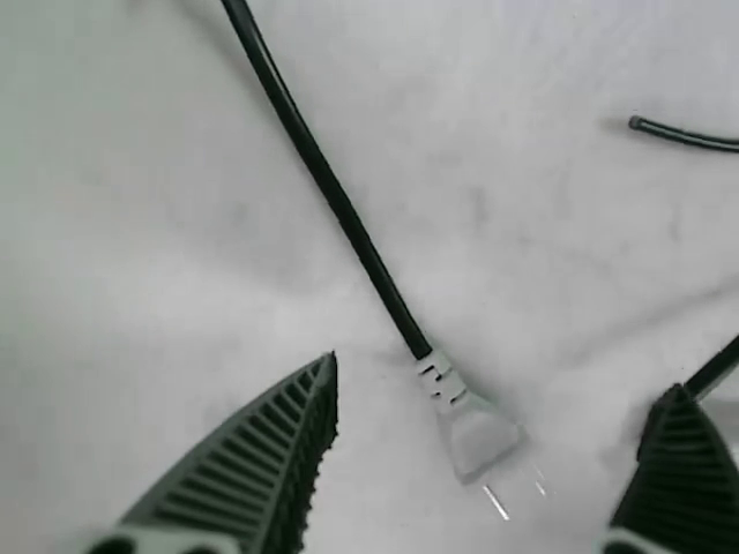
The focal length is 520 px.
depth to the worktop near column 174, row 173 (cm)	13
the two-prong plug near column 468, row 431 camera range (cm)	15
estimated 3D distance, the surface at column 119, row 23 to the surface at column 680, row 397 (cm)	14
